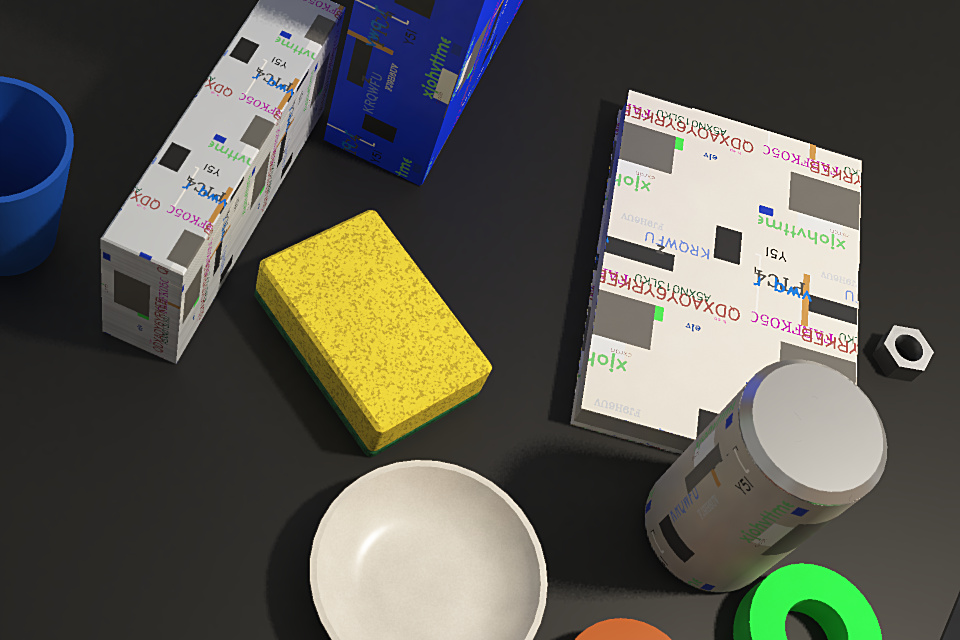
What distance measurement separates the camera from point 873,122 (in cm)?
80.5

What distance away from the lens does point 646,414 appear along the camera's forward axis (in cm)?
64.0

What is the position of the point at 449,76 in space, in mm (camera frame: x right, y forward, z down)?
(-15, 623, -117)

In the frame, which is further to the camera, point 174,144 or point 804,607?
point 804,607

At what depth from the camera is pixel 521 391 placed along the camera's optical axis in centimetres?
65.1

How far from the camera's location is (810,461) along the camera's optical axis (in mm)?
525

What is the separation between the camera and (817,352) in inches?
26.90

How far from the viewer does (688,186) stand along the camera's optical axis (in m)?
0.718

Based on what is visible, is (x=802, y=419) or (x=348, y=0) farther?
(x=348, y=0)

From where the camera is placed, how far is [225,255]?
615mm

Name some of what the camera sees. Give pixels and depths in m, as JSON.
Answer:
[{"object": "nut", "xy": [910, 346], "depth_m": 0.717}, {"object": "bowl", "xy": [427, 559], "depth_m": 0.592}]

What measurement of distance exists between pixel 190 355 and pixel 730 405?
25.4 cm

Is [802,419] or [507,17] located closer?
[802,419]

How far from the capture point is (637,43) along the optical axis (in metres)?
0.790

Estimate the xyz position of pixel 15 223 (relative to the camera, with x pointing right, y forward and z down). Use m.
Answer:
(-0.203, 0.569, -0.042)

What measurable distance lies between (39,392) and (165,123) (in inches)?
6.53

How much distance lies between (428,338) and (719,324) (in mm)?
161

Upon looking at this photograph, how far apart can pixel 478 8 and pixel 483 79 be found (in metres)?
0.165
